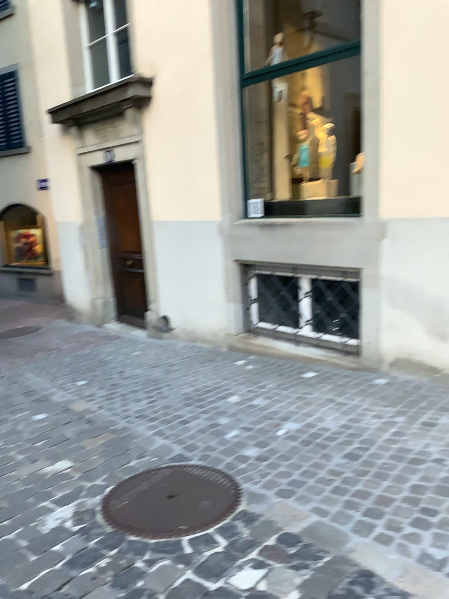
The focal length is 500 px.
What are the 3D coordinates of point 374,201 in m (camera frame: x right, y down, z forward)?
(1.16, -0.70, 3.83)

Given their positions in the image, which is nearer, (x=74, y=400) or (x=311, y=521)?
(x=311, y=521)

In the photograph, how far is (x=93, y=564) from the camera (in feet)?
6.91

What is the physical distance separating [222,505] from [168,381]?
2.16m

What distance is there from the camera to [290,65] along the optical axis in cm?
442

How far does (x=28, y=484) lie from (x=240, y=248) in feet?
9.59

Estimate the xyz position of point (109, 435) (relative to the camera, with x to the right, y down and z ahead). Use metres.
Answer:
(-0.80, 1.00, 3.50)

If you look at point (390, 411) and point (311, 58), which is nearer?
point (390, 411)

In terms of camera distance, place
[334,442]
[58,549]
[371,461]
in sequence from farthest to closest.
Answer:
[334,442] > [371,461] > [58,549]

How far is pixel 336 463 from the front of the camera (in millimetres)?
2783

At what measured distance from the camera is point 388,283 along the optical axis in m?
3.89

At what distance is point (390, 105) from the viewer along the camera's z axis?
363 centimetres

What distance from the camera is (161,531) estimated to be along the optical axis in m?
2.32

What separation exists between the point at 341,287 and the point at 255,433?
1607 mm

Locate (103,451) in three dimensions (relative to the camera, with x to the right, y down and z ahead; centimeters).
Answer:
(-78, 103, 324)

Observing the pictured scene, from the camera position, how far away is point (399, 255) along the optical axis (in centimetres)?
379

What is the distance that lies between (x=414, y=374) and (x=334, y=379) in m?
0.63

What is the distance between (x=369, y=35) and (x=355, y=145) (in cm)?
78

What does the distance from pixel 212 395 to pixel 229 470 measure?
1264 mm

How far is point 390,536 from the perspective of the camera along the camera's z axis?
2.14m

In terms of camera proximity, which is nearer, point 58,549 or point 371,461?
point 58,549

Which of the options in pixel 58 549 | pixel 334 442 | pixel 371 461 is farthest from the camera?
pixel 334 442

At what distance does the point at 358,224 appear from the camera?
4.00 metres
